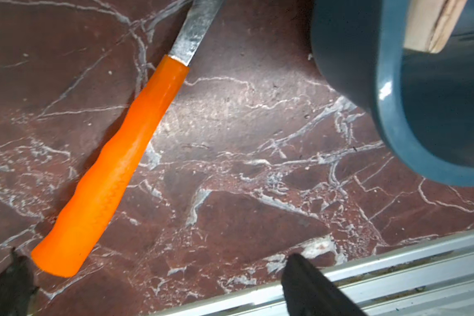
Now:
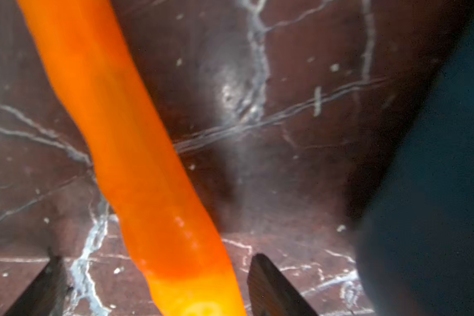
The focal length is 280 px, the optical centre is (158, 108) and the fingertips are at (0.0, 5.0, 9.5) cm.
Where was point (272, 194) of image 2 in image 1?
[248, 32]
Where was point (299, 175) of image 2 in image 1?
[262, 13]
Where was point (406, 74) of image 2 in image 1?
out of view
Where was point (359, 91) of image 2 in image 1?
out of view
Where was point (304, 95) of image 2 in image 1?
out of view
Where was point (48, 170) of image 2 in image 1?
[107, 32]
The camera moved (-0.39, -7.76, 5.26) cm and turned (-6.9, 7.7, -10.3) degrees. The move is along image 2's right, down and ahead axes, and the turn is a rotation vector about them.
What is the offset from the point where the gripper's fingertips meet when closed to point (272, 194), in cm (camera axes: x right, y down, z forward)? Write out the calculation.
Same point in image 1: (248, 32)
Lens distortion: small
Without the rotation = (248, 32) rotated by (6.9, -7.7, 10.3) degrees = (226, 12)
Disparity in y = 12 - 194 = -182 px
Pixels from centre = 12 - 108 = -96 px
Depth = (focal length * move down - pixels from centre * move ahead) / disparity = (280 * (-7.76) - (-96) * 5.26) / (-182) = (-2172.8 - (-504.96)) / (-182) = -1667.84 / (-182) = 9.2 cm
Right of the camera ~ 3.7 cm
Down from the camera ~ 2.6 cm
From the fingertips = (right, down, depth) - fingertips = (3.7, 2.6, 9.2) - (0.0, 5.0, 9.5) = (3.7, -2.4, -0.3) cm
Between the fingers? no
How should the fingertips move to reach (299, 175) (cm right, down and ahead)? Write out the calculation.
Same point in image 1: (262, 13)
Lens distortion: small
Without the rotation = (262, 13) rotated by (6.9, -7.7, 10.3) degrees = (243, -4)
Disparity in y = -4 - 175 = -179 px
Pixels from centre = -4 - 108 = -112 px
Depth = (focal length * move down - pixels from centre * move ahead) / disparity = (280 * (-7.76) - (-112) * 5.26) / (-179) = (-2172.8 - (-589.12)) / (-179) = -1583.68 / (-179) = 8.8 cm
Right of the camera = (x - centre x) * depth / focal length = (299 - 158) * 8.8 / 280 = 4.4 cm
Down from the camera = (y - centre y) * depth / focal length = (175 - 108) * 8.8 / 280 = 2.1 cm
From the fingertips = (right, down, depth) - fingertips = (4.4, 2.1, 8.8) - (0.0, 5.0, 9.5) = (4.4, -2.9, -0.7) cm
Between the fingers? no
